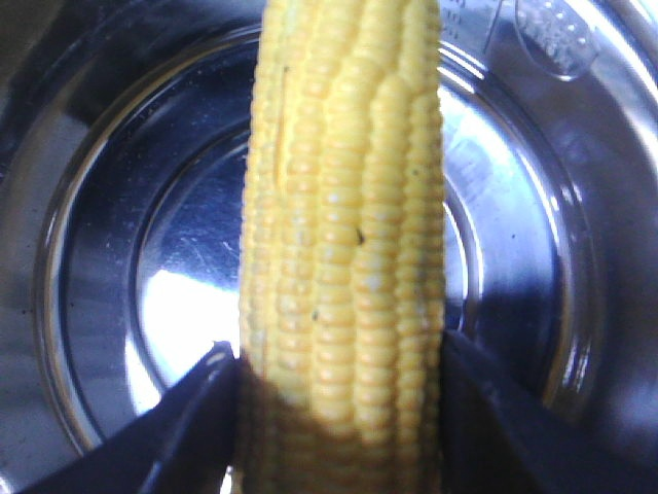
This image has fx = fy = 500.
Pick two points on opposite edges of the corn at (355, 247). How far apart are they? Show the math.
True size ≈ 4.0 cm
Edges: (241, 243), (441, 250)
Size in pixels = √((441 - 241)² + (250 - 243)²) = 200 px
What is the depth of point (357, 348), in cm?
9.0
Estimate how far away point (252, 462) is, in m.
0.09
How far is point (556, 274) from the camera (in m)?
0.16
